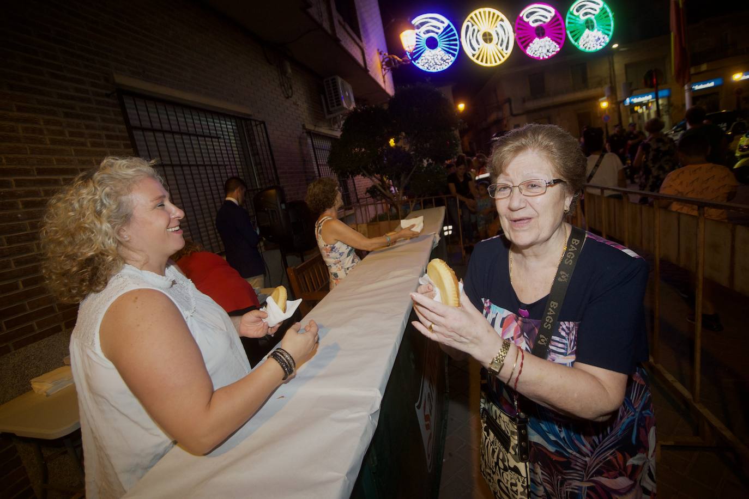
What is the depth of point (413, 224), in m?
3.984
